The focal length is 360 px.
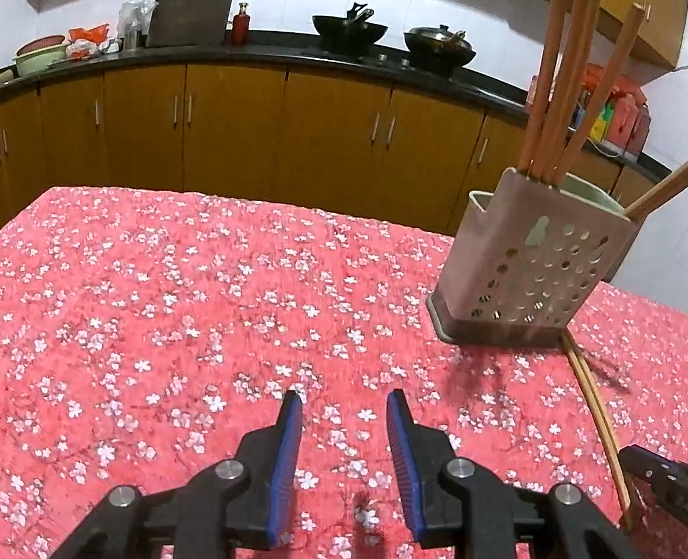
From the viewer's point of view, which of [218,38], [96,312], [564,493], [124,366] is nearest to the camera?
[564,493]

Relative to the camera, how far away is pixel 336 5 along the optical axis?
55.15 inches

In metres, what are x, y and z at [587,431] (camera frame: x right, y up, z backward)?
(0.197, -0.116, -0.221)

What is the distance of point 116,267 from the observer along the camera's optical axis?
0.27 m

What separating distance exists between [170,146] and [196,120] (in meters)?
0.16

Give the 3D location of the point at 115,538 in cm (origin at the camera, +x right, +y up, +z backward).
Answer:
(-4.7, -5.1, -4.8)

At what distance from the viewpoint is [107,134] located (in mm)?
1187

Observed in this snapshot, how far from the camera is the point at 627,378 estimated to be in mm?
283

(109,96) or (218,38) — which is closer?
(109,96)

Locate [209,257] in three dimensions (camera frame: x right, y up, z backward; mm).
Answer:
(-119, 21, -303)

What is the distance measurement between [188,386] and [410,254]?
254mm

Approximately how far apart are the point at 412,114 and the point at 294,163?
0.49 metres

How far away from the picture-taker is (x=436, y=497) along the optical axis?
0.228ft

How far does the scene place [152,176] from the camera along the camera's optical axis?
52.50 inches

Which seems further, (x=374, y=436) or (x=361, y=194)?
(x=361, y=194)

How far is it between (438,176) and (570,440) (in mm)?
1327

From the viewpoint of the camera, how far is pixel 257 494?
70 mm

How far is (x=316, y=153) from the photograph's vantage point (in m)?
1.34

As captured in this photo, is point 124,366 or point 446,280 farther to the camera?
point 446,280

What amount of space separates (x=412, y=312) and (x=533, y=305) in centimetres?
10.2

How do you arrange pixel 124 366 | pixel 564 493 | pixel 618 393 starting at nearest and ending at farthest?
pixel 564 493, pixel 124 366, pixel 618 393

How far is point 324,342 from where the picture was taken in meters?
0.25

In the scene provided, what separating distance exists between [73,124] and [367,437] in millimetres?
1692
